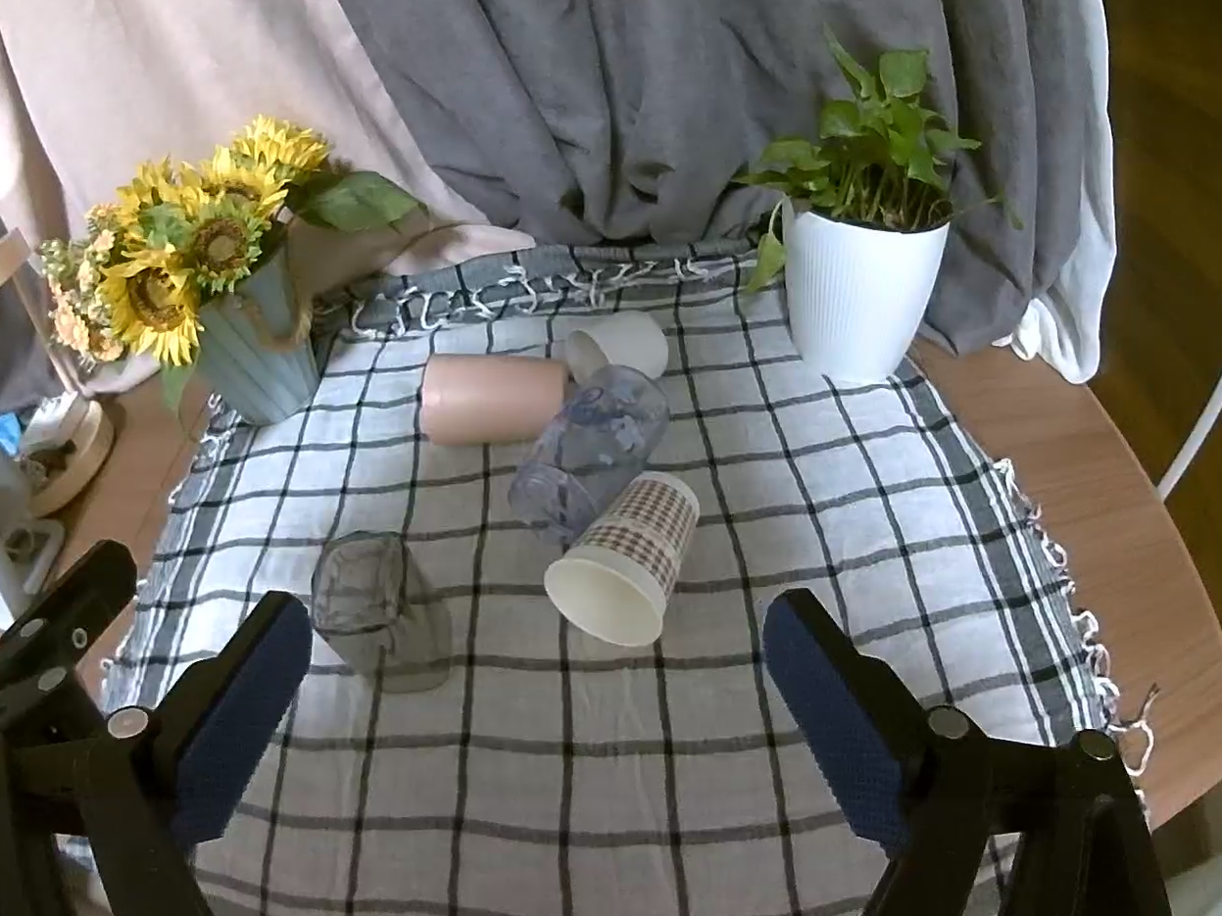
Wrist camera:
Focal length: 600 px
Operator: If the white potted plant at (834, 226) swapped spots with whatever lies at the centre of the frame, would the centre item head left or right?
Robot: right
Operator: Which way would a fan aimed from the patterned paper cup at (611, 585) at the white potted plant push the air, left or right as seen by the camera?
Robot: right
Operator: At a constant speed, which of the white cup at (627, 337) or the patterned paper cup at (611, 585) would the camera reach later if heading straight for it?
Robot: the white cup
